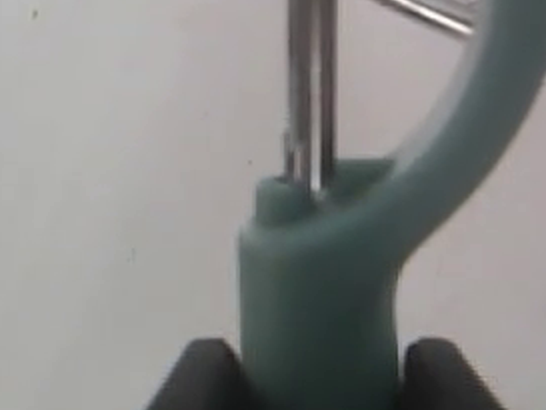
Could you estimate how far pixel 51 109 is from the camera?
33.1cm

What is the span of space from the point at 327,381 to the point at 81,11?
24.6 cm

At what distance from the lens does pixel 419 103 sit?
0.870ft

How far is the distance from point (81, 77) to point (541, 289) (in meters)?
0.164

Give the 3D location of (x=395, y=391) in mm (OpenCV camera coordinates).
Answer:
(13, 20, 108)

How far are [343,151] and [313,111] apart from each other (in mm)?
170

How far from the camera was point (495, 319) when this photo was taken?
25.3cm

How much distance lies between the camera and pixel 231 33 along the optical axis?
296 millimetres

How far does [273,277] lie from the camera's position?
4.13 inches

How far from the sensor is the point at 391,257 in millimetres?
105

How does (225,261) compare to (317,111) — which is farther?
(225,261)

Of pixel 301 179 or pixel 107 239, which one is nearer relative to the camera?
pixel 301 179

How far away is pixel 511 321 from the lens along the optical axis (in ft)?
0.822

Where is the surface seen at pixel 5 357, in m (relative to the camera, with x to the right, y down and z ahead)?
(-0.089, 0.051, 0.335)

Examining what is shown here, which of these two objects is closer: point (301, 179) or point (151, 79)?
point (301, 179)

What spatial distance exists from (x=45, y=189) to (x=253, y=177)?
80 millimetres

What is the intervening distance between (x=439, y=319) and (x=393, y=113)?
57mm

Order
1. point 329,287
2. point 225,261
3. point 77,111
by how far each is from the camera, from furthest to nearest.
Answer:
point 77,111 > point 225,261 > point 329,287

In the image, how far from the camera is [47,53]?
33.2 cm

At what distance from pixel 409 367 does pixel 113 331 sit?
0.706 ft

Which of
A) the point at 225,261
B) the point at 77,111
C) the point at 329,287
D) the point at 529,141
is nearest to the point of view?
the point at 329,287

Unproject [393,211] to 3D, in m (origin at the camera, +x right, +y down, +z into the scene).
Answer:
(0.013, 0.001, 0.105)

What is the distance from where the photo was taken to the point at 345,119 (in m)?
0.276
